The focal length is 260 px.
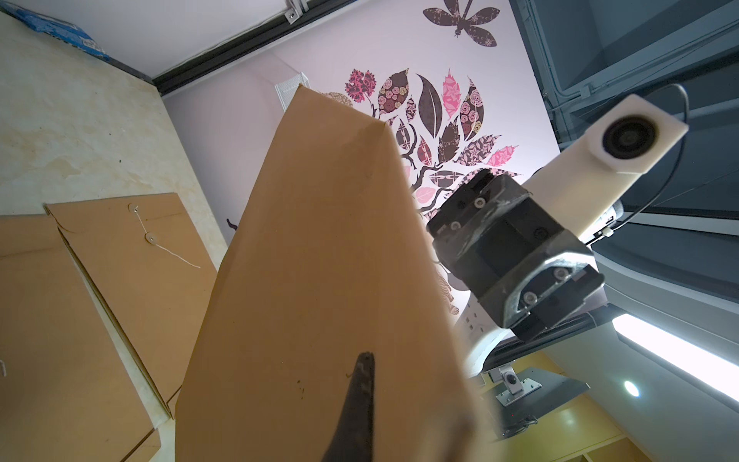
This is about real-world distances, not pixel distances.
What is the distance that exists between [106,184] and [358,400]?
1.917 ft

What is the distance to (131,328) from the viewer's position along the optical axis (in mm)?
385

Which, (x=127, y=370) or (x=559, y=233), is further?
(x=127, y=370)

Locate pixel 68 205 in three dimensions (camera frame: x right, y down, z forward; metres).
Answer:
(-0.435, -0.022, 0.369)

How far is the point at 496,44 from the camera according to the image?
69.2cm

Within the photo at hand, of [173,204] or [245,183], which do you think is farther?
[245,183]

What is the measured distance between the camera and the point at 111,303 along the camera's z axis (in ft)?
1.222

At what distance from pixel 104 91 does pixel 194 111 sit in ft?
0.734

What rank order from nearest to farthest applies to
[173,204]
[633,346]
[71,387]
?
[71,387]
[173,204]
[633,346]

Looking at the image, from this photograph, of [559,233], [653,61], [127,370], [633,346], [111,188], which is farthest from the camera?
[653,61]

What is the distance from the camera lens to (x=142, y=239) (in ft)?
1.506

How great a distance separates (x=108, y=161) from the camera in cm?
45.4

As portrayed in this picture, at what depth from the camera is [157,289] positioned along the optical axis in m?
0.448

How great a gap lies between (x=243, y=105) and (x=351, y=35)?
13.59 inches

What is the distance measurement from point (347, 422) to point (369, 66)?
2.561ft

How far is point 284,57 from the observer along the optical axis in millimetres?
703

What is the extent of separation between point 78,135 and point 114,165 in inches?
2.29

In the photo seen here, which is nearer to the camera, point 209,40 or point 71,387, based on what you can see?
point 71,387

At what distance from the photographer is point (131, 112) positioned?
54.3 centimetres

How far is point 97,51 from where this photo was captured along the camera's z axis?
0.499m

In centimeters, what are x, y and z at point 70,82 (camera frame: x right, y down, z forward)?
(-51.8, -22.3, 44.1)

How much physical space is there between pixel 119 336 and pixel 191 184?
369 mm

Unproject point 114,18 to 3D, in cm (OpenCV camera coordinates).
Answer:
(-50.6, -37.3, 50.4)
